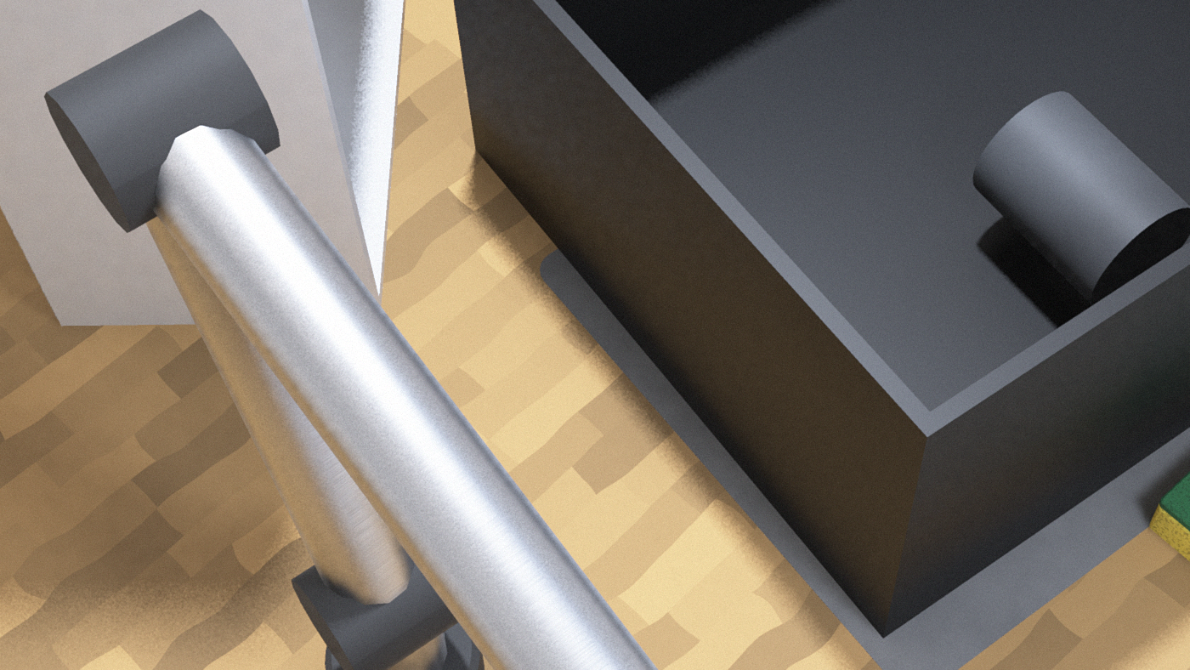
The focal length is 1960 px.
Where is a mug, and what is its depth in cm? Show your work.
Pixel: (1080, 195)
Endpoints: (1033, 246), (1129, 149)
Size in the image = sqrt((1129 - 1033)**2 + (246 - 149)**2) = 136 px
Real size ~ 7.4 cm
Distance = focal length * real size / size in the image = 1960 * 7.4 / 136 = 106.6 cm
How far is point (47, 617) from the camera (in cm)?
106.0
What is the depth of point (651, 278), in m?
1.05
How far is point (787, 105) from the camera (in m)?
1.22
